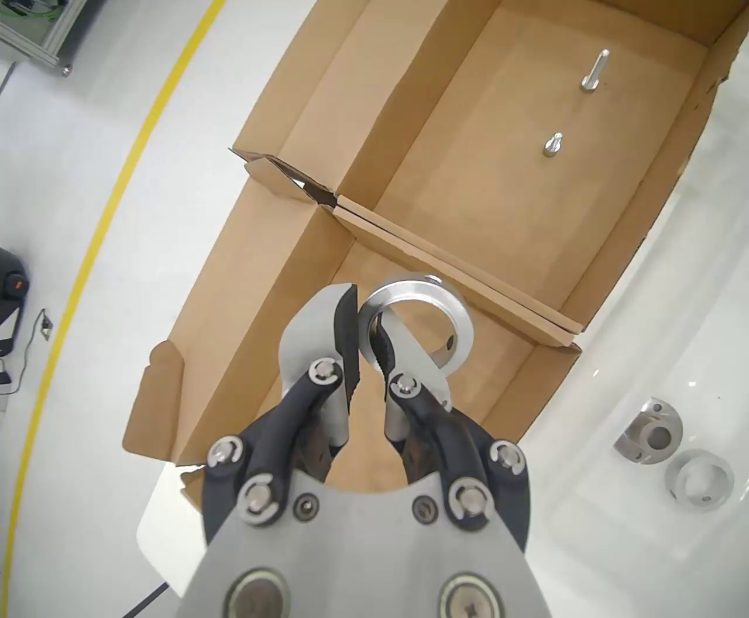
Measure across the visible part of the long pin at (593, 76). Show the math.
Physical size ≈ 3.5 cm
Endpoints: (584, 92), (609, 52)
Apparent size = √((609 - 584)² + (92 - 52)²) = 47 px
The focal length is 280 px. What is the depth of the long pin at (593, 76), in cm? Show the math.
Distance from the camera = focal length × physical size / apparent size = 280 × 3.5 / 47 = 20.9 cm
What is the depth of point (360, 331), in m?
0.121
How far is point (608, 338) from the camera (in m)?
0.228
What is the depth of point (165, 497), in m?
0.369
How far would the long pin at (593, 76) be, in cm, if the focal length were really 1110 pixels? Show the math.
Distance from the camera = focal length × physical size / apparent size = 1110 × 3.5 / 47 = 82.7 cm
